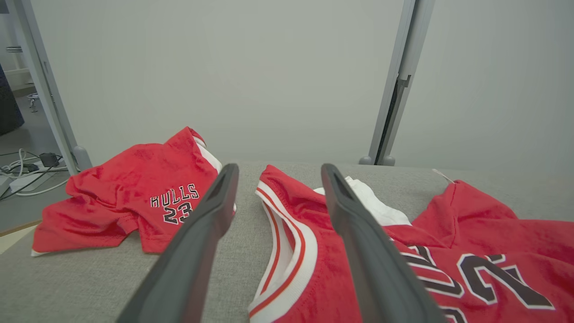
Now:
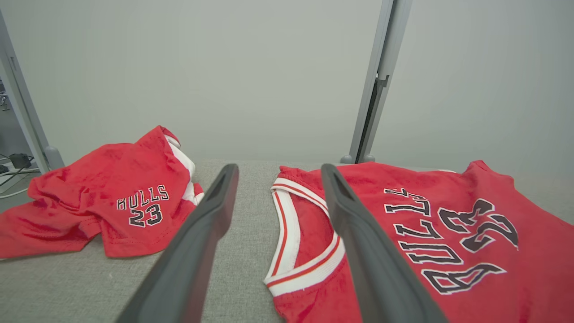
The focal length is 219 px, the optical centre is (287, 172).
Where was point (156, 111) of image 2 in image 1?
[179, 112]
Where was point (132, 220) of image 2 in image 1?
[166, 218]
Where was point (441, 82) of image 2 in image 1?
[465, 82]
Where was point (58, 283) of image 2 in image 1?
[99, 277]
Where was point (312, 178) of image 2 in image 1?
hidden
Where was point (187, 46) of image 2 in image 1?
[210, 49]
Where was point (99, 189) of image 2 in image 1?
[132, 187]
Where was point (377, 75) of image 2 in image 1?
[398, 75]
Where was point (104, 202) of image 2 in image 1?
[139, 200]
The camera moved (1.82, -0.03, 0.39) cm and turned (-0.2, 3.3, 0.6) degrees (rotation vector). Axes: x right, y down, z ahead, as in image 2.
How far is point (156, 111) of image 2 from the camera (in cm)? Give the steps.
Same point in image 1: (179, 112)
Lens distortion: small
Without the rotation = (179, 112) rotated by (0.2, -3.3, -0.6) degrees = (162, 111)
Parallax in x = 162 - 156 = 6 px, too small to triangulate
Depth by eye ~ 64.3 cm
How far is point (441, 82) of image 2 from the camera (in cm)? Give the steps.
Same point in image 1: (465, 82)
Lens distortion: too large to triangulate
Depth by eye ~ 64.2 cm
